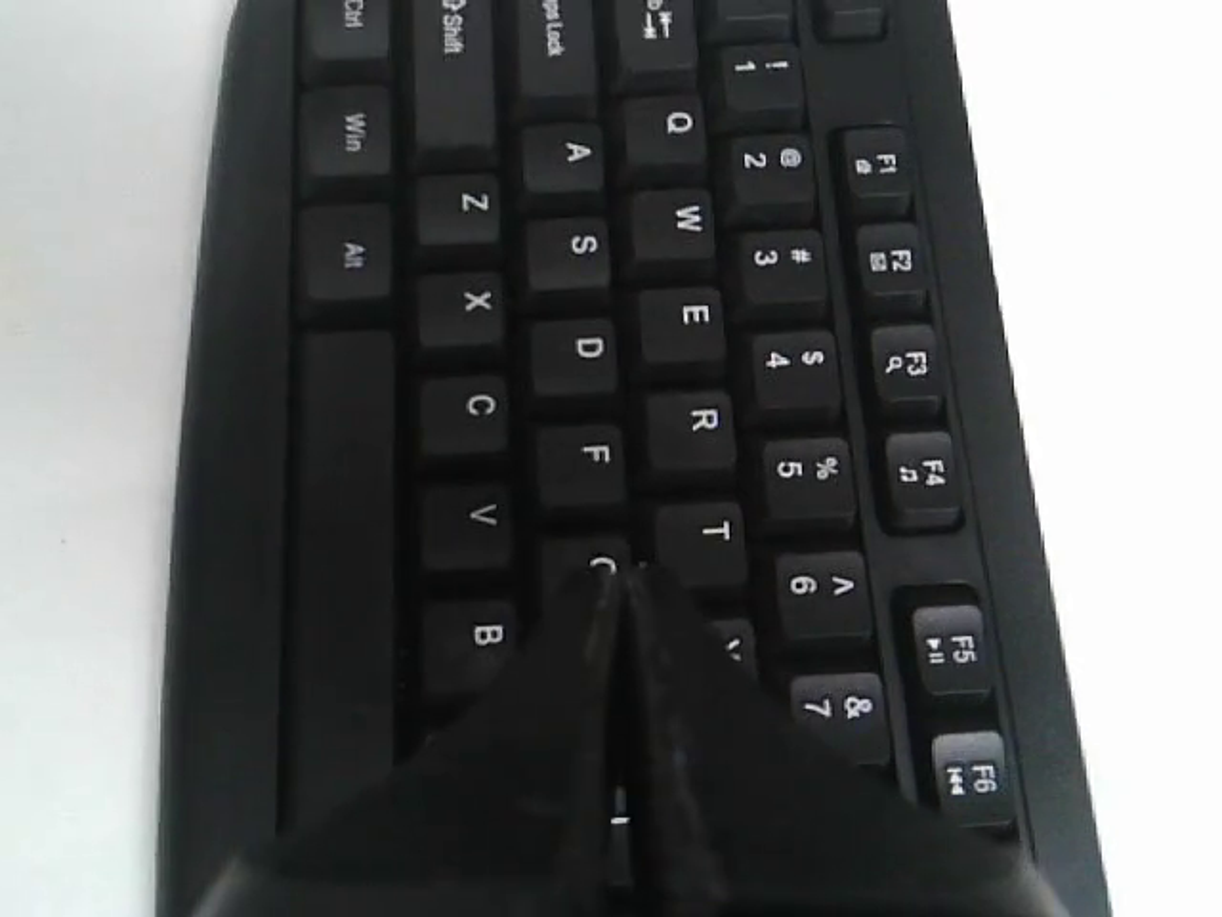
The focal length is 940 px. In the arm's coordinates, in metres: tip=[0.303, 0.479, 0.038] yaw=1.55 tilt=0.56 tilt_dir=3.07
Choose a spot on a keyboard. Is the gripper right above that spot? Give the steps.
Keyboard: at (573, 249)
Going straight down, the gripper lands at: (607, 670)
Error right in the image ≈ -0.007 m
Error up in the image ≈ 0.072 m
Image right, in the arm's axes = (cos(yaw), sin(yaw)) = (cos(1.55), sin(1.55)) = (0.021, 1.000)
Image up, in the arm's axes = (-sin(yaw), cos(yaw)) = (-1.000, 0.021)
Move = error right × image right + error up × image up = -0.007 × (0.021, 1.000) + 0.072 × (-1.000, 0.021) = (-0.072, -0.005) m
New position = tip + move = (0.303, 0.479) + (-0.072, -0.005) = (0.231, 0.474) m
Length of the move = √((-0.072)² + (-0.005)²) = 0.072 m
Lined up (within 0.02 m)? 0.072 ≥ 0.02, so no
